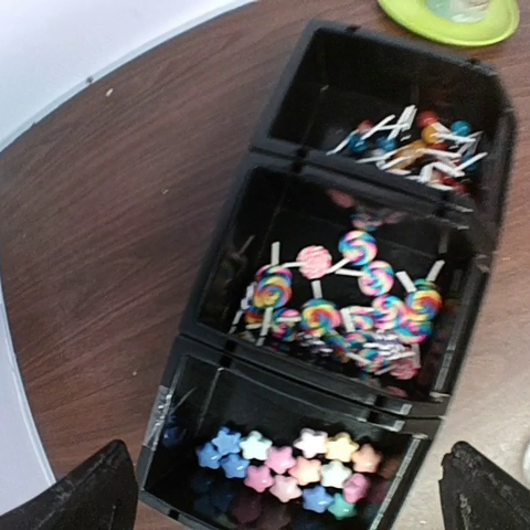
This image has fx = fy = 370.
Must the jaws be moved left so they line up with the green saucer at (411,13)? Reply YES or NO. NO.
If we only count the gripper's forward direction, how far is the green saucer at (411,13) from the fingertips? 31.8 centimetres.
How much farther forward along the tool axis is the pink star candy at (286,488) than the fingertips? 10.0 centimetres.
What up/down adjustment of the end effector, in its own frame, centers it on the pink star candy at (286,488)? Down by 16.5 centimetres.
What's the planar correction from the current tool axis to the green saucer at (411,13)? Right by 12.4 centimetres, up by 20.6 centimetres.
